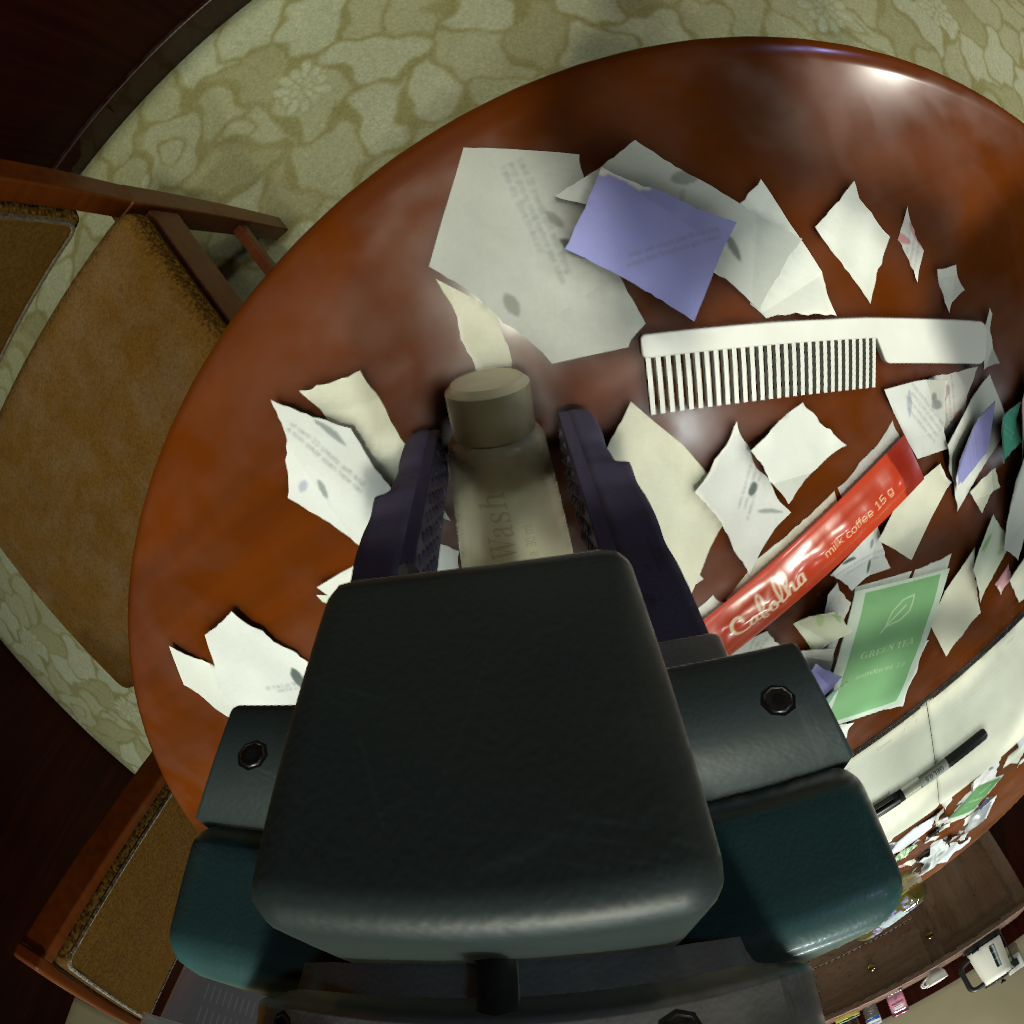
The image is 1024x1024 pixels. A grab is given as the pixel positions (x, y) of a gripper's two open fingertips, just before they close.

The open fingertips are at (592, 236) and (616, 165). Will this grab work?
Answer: No

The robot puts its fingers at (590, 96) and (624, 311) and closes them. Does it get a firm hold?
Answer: No

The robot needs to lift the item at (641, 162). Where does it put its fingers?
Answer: [[531, 172], [749, 247]]

